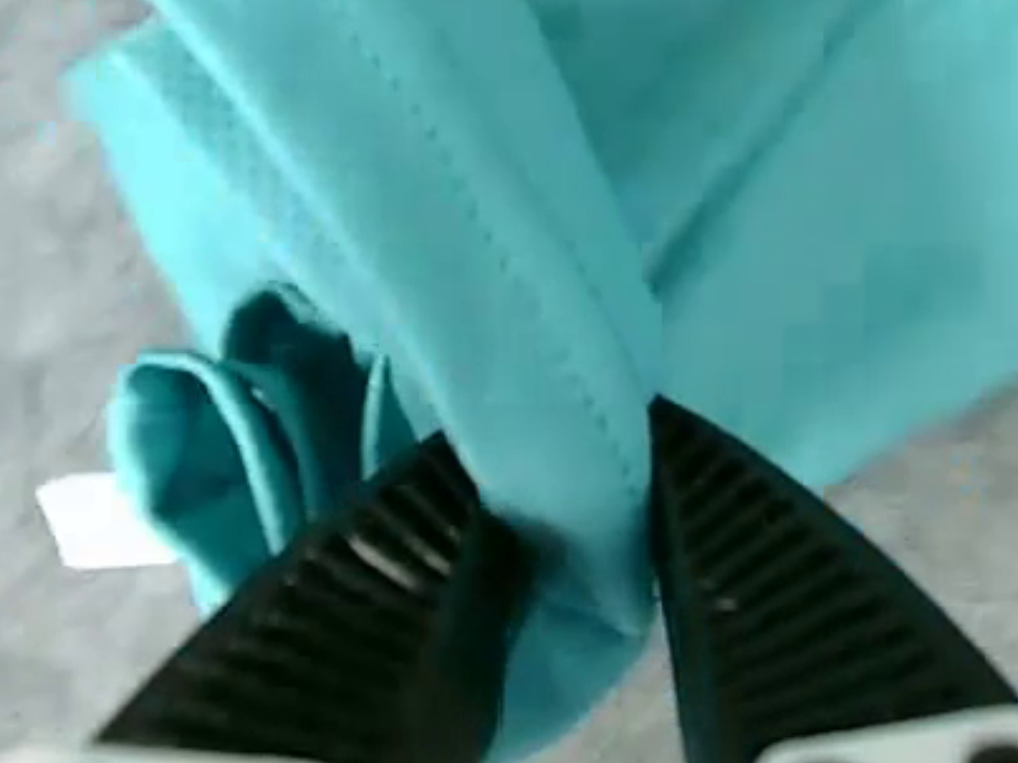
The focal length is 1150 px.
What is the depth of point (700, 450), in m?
0.114
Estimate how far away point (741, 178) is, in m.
0.211
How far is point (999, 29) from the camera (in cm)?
20.8
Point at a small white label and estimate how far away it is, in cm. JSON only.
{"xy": [94, 516], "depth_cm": 23.4}
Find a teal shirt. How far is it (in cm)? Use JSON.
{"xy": [915, 142], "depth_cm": 21.2}
